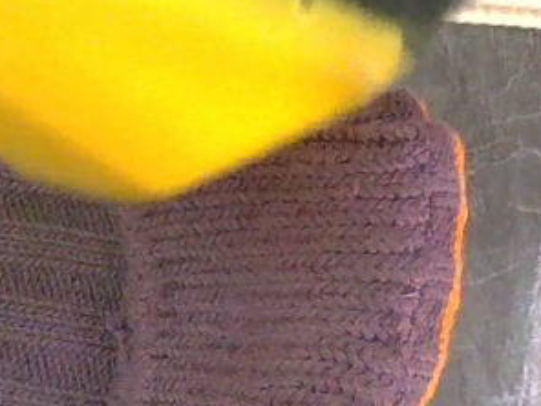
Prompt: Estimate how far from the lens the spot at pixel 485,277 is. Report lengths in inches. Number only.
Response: 5.1

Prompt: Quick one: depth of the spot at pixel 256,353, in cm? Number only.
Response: 9.7

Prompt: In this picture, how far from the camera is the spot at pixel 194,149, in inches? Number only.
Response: 2.2

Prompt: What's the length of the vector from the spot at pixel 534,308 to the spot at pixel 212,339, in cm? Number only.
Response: 6.3

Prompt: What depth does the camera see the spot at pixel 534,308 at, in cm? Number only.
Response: 12.8

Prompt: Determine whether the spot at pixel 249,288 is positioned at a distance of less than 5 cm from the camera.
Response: No.

